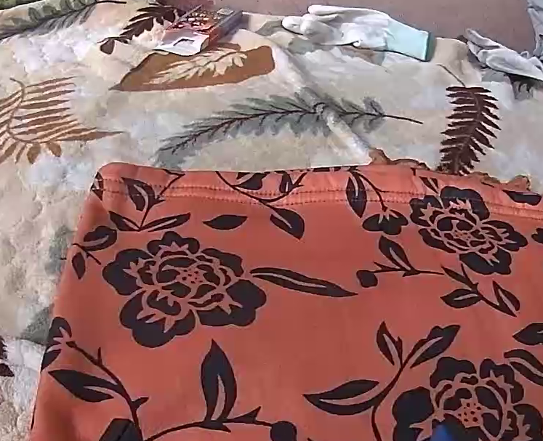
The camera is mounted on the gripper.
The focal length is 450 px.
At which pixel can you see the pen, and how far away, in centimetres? This image doesn't seem to have a pen in it.
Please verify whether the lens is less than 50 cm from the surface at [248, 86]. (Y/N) Y.
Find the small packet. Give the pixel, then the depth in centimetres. [198, 26], 49 cm
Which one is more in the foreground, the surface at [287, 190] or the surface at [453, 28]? The closer one is the surface at [287, 190].
